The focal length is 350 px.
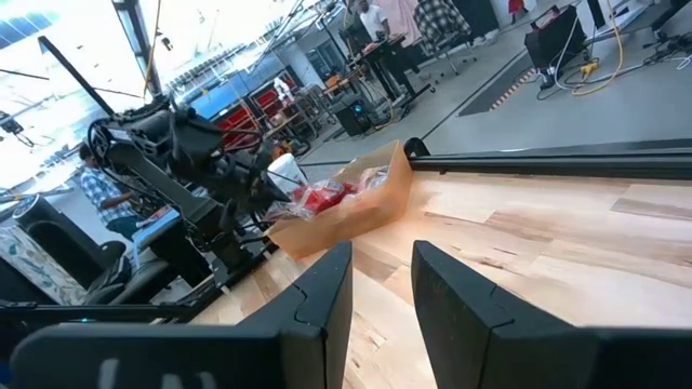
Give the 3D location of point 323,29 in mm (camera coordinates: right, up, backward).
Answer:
(-362, 2362, -4936)

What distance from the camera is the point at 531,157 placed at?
46.9cm

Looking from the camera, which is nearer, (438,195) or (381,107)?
(438,195)

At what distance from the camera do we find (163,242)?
1119mm

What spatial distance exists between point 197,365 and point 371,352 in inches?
13.89

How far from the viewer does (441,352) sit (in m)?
0.079

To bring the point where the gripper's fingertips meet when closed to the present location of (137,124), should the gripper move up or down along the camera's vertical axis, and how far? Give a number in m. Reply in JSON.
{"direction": "up", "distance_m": 0.140}

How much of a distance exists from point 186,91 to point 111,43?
1100 mm

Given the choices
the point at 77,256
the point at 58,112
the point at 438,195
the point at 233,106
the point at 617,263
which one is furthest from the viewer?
the point at 233,106

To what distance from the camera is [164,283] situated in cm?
113.8

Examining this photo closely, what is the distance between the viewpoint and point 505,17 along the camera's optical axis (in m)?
4.581

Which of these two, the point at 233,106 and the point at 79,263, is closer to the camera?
the point at 79,263

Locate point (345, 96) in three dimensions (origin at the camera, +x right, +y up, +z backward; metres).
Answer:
(-0.055, 1.363, -4.773)

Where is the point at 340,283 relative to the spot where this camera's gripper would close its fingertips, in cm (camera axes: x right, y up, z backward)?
(-1.3, 0.0, 3.3)

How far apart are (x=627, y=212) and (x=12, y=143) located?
5292mm

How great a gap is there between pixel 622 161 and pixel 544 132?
2.284 m

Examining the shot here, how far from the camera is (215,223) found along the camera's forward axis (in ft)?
2.360

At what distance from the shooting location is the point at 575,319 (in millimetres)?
267

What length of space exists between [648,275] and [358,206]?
378mm

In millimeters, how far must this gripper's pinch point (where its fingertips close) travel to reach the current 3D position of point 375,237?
455

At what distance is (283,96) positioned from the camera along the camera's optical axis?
196.88 inches

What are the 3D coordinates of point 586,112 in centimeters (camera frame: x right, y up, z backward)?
(153.9, 54.6, -225.7)

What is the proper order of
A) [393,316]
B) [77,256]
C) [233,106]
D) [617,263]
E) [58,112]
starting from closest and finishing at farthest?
[617,263] < [393,316] < [77,256] < [58,112] < [233,106]

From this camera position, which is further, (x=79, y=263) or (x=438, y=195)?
(x=79, y=263)

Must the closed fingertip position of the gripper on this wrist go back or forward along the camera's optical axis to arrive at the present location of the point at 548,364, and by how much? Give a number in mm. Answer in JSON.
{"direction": "back", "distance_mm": 66}

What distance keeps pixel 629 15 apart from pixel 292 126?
3859 millimetres

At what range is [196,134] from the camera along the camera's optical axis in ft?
1.749
